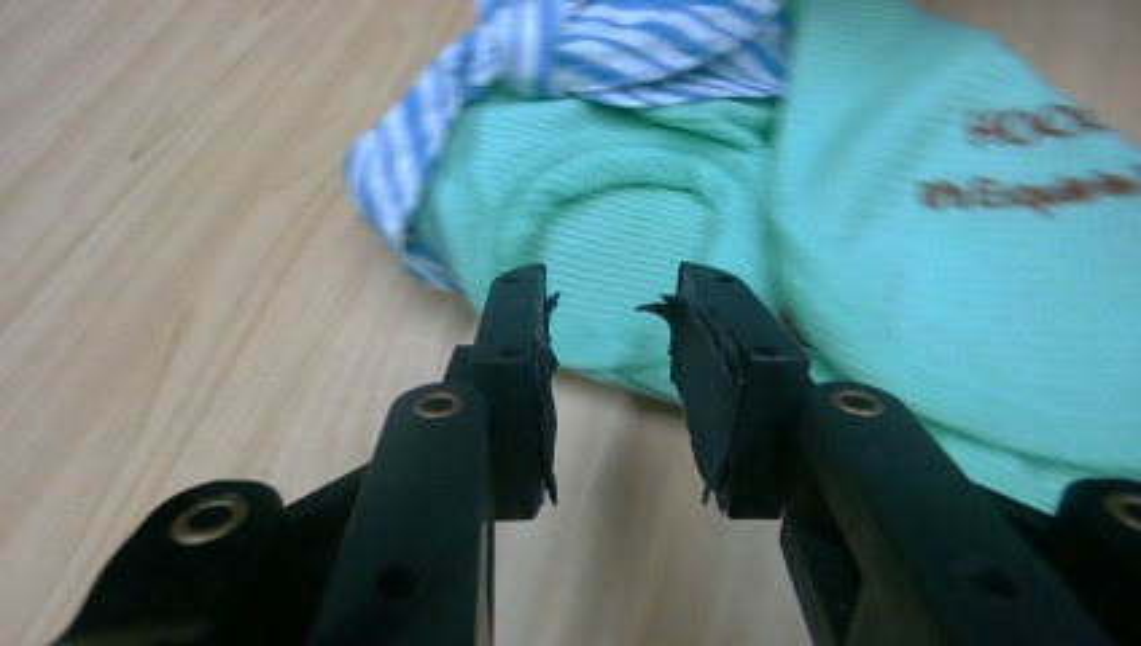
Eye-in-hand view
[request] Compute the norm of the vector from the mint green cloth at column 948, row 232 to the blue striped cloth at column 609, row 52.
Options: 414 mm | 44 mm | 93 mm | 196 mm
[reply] 93 mm
